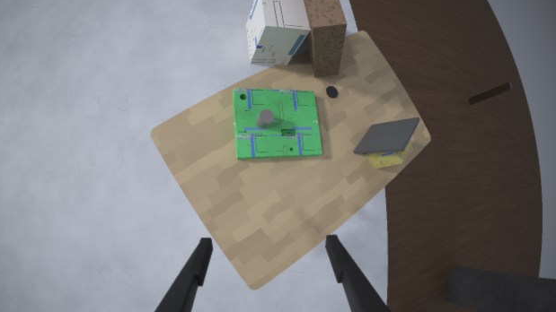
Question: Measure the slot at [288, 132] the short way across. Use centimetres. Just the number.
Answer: 1.0

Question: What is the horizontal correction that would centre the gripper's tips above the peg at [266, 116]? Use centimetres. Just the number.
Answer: 13.4

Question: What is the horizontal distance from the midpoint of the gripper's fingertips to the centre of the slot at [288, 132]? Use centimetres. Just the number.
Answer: 13.8

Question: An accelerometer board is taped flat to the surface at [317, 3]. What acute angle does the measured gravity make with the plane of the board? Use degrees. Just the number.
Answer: 65

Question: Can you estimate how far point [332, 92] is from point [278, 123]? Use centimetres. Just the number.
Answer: 11.4

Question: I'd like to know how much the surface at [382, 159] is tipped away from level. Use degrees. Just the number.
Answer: 90

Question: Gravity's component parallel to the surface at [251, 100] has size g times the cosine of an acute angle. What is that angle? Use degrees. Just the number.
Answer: 90

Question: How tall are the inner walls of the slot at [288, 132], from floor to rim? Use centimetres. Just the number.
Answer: 0.9

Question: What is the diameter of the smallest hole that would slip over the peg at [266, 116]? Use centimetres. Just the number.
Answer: 1.9

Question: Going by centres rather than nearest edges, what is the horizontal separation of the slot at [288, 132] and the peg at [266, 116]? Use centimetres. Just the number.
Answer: 3.8

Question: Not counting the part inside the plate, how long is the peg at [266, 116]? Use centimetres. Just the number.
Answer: 2.4

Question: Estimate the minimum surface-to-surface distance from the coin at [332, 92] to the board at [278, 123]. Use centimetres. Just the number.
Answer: 2.9

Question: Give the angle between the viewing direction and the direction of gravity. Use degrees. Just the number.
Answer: 20

